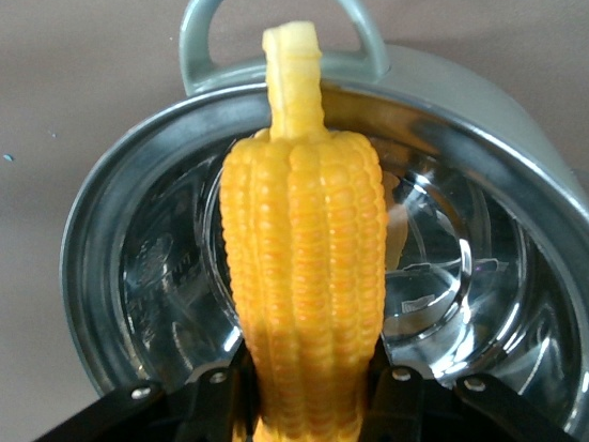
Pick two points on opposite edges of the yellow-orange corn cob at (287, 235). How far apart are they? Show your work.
Actual size ≈ 4.8 cm
Opposite edges: (225, 241), (387, 226)
Apparent size = √((387 - 225)² + (241 - 226)²) = 163 px
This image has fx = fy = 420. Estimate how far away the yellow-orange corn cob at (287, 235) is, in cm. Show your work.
Depth = focal length × actual size / apparent size = 420 × 4.8 / 163 = 12.4 cm
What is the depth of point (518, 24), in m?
0.224
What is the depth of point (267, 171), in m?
0.114
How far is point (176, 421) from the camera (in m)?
0.104
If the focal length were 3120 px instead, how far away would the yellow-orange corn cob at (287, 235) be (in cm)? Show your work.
Depth = focal length × actual size / apparent size = 3120 × 4.8 / 163 = 91.9 cm
